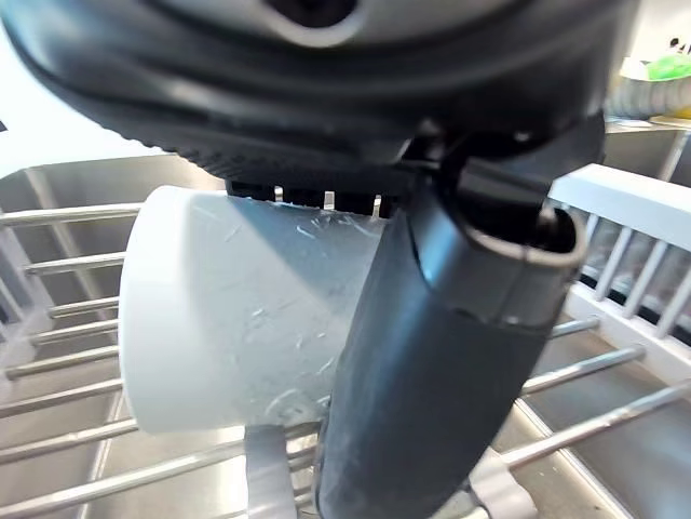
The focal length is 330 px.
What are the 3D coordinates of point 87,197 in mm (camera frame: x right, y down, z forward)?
(-228, -62, 274)

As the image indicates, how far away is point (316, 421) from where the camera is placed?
0.093m

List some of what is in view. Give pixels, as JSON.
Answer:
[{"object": "white cup", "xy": [236, 324]}]

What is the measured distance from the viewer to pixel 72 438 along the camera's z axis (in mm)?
120

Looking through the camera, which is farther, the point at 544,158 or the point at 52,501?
the point at 52,501

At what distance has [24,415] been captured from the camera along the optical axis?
156 mm

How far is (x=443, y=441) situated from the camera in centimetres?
6.3

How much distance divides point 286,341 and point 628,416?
0.493 ft

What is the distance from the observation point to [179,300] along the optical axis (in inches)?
3.07

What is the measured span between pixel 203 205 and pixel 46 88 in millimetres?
38

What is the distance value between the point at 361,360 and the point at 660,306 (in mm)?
200

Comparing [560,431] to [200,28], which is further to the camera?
[560,431]

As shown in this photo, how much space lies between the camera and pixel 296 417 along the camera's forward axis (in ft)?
0.297

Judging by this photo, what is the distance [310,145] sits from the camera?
5.4 cm

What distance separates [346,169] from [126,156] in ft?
0.964

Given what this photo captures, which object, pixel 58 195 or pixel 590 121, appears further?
pixel 58 195

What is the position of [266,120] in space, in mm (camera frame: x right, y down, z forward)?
(-14, -23, 50)

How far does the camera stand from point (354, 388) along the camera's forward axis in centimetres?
6.6
